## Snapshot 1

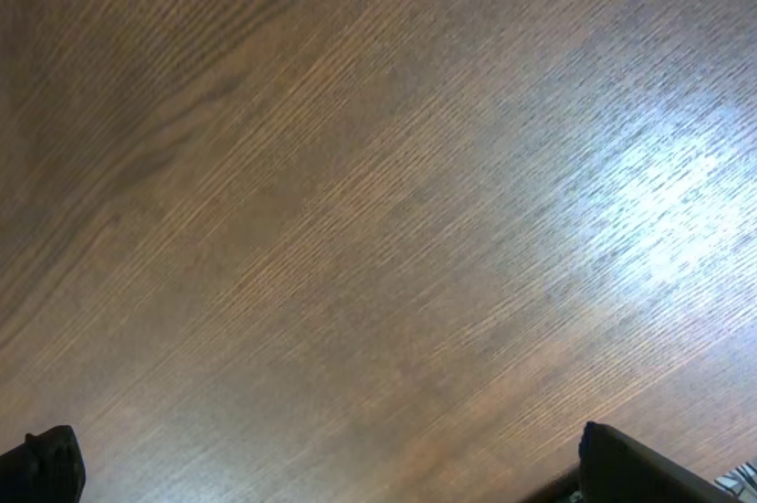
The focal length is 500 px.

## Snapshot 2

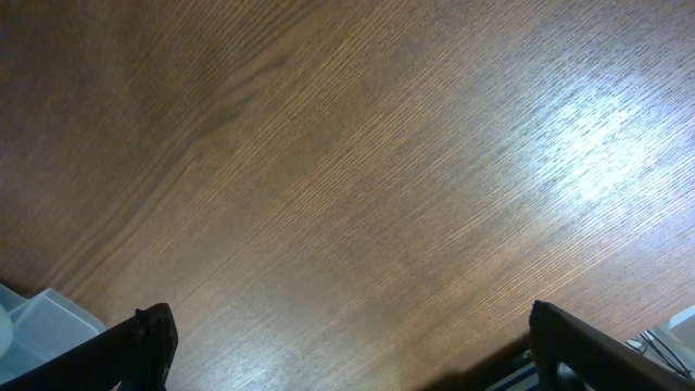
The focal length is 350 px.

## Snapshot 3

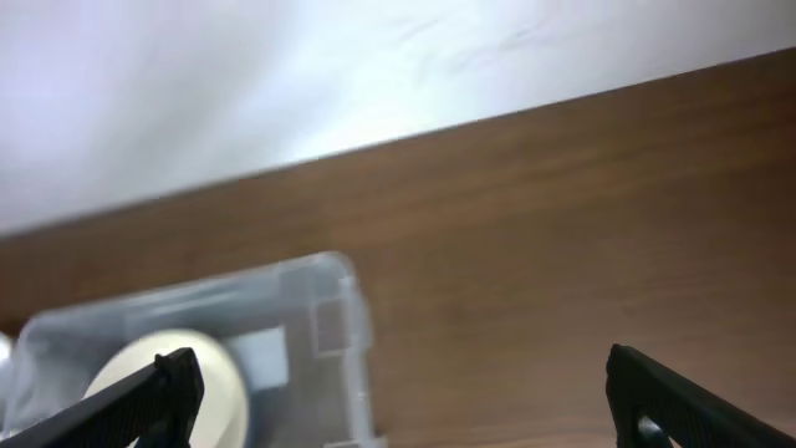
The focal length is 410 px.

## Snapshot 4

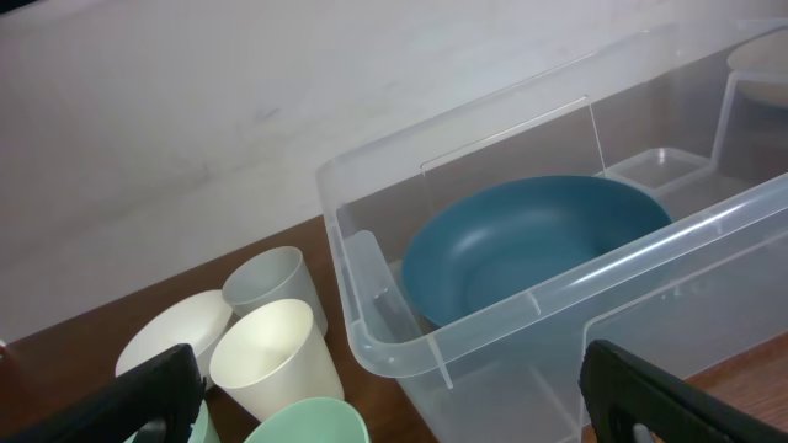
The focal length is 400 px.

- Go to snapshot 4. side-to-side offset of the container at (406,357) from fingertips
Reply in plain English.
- Relative to the jaws, the side-to-side position of the container at (406,357) is 0.005 meters right.
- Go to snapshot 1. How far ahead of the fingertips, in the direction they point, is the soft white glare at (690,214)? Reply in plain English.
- The gripper's remaining advance to be level with the soft white glare at (690,214) is 0.173 meters.
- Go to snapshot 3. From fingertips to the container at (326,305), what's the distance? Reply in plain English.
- The gap from the gripper tips to the container at (326,305) is around 0.448 meters.
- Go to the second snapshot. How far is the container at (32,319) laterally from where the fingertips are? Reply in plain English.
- In the left-right direction, the container at (32,319) is displaced from the claw by 0.275 meters left.
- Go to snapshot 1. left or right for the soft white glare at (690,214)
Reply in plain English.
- Relative to the gripper, the soft white glare at (690,214) is on the right.
